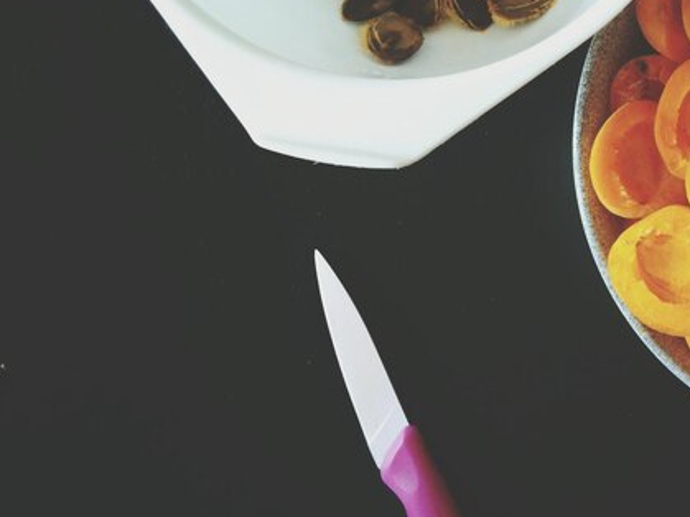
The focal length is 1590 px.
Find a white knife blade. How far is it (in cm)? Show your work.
Pixel: (359, 366)
Endpoints: (317, 251), (382, 465)
Span in pixels = √((382 - 317)² + (465 - 251)²) = 224 px
Physical span ≈ 8.2 cm
Distance from the camera = focal length × physical span / span in pixels = 1590 × 8.2 / 224 = 58.2 cm
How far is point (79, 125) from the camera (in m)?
0.61
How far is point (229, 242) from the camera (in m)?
0.61
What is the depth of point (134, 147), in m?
0.61
